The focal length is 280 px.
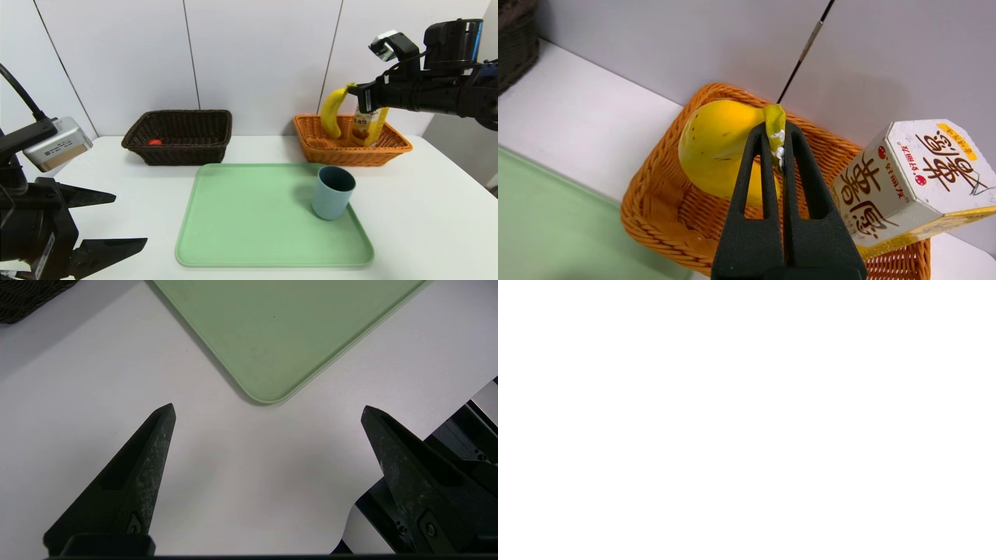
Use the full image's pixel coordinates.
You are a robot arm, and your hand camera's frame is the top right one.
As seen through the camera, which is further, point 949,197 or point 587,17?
point 587,17

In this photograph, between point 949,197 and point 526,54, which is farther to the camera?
point 526,54

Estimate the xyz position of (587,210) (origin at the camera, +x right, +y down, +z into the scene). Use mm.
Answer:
(-175, 77, 303)

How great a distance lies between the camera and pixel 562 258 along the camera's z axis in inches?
10.82

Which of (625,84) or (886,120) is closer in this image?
(886,120)

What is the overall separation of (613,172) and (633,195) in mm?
111

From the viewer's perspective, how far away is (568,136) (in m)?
0.345

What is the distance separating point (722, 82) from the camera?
34.2cm

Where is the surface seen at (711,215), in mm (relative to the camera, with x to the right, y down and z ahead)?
(-41, 89, 326)

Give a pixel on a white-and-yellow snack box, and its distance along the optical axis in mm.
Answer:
(918,180), 143 mm

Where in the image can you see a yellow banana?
(716, 148)

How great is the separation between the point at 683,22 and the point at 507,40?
0.202m

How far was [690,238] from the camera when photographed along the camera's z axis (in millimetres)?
274

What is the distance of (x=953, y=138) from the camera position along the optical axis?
0.162 meters

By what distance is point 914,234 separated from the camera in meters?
0.167

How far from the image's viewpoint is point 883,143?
6.22 inches

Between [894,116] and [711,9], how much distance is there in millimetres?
212

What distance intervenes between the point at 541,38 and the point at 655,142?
0.247 metres

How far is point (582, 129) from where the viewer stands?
35.5cm
